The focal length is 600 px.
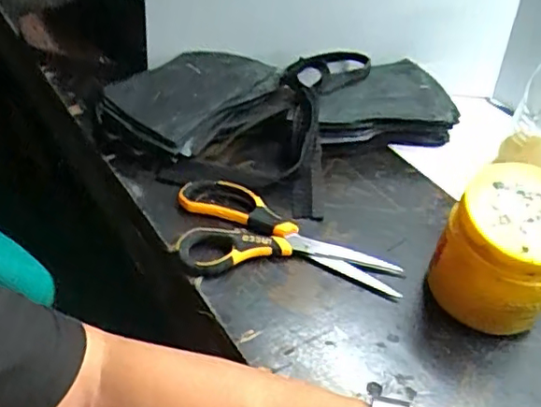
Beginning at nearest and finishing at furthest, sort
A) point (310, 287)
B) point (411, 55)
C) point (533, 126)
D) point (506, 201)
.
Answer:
point (506, 201) < point (310, 287) < point (533, 126) < point (411, 55)

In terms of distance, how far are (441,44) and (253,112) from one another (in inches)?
7.83

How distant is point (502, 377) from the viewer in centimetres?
43.8

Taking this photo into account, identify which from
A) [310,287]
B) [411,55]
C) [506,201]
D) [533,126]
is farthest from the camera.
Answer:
[411,55]

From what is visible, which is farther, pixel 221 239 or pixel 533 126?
pixel 533 126

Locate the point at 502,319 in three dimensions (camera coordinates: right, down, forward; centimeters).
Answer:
(17.3, 8.7, 44.4)

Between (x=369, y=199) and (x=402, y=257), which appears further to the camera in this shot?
(x=369, y=199)

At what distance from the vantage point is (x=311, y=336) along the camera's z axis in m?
0.45

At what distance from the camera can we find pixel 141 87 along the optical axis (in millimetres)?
616

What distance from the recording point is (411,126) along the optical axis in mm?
614

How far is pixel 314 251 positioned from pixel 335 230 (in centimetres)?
4.8

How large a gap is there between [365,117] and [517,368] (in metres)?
0.28

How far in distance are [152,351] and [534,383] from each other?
0.28m

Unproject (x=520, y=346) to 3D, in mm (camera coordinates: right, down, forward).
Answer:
(193, 110, 457)

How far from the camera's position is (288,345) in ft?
1.44

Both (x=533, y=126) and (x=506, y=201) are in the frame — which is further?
(x=533, y=126)

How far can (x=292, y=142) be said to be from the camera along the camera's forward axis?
0.62 metres

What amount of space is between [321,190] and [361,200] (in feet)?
0.13

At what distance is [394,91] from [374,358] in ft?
1.04

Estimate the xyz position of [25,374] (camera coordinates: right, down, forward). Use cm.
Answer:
(-11.7, 8.2, 28.5)

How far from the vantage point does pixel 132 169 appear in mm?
567

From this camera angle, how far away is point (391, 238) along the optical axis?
525 mm

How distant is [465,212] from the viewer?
0.42 metres
